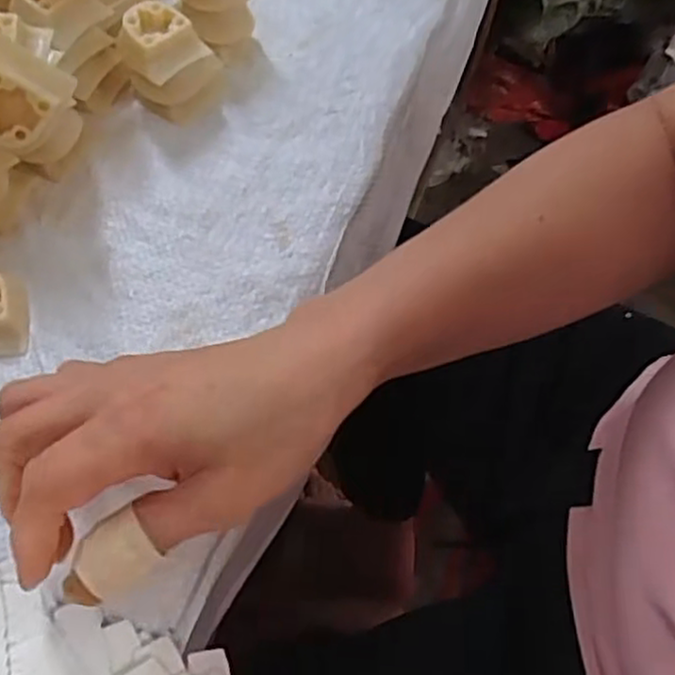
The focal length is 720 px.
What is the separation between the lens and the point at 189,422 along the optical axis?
21.8cm

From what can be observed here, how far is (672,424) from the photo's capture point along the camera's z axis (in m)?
0.31

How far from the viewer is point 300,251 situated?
0.36 meters

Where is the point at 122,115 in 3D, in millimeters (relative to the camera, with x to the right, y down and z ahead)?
(-122, -126, 397)

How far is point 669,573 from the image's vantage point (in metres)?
0.28

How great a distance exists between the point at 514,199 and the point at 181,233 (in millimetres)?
164

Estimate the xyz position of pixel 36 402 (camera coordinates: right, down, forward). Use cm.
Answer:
(-10.3, 2.2, 24.1)

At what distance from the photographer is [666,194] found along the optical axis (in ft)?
0.96

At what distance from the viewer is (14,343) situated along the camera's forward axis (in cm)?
32.2

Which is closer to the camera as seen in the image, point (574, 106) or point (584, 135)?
point (584, 135)

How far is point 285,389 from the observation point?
0.23 m

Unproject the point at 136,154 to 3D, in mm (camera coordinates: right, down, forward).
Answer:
(-110, -101, 385)

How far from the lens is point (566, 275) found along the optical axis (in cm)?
29.3

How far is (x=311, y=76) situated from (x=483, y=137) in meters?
1.03

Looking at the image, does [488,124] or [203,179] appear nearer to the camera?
[203,179]

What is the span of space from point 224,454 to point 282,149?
0.22m

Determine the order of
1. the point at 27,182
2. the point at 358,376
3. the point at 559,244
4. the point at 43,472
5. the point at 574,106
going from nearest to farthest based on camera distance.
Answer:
the point at 43,472 < the point at 358,376 < the point at 559,244 < the point at 27,182 < the point at 574,106

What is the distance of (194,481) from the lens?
0.738ft

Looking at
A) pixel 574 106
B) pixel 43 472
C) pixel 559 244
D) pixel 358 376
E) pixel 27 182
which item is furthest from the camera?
pixel 574 106

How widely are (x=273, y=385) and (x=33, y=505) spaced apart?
8.1cm

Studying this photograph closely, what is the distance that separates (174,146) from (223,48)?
0.07 metres

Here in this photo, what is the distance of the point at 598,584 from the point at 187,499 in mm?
214
